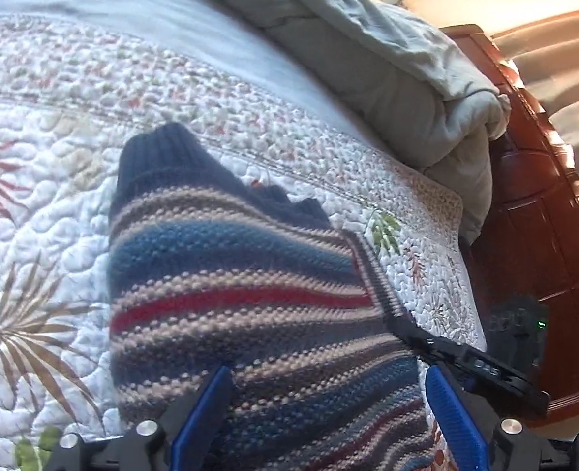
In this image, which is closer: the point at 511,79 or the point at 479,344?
point at 479,344
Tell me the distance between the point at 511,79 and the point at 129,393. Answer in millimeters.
1500
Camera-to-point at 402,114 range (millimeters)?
549
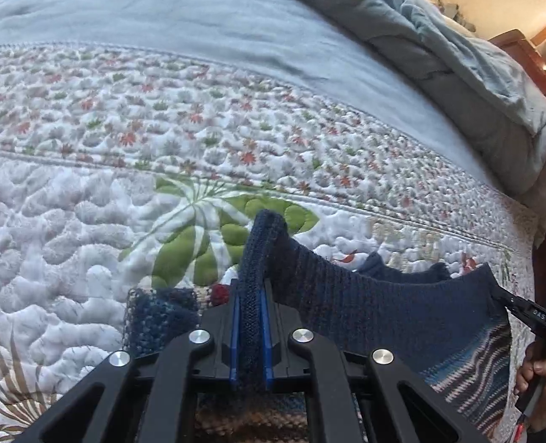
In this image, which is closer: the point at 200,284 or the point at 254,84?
point at 200,284
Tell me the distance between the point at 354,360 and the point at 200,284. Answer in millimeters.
102
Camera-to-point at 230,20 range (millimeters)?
281
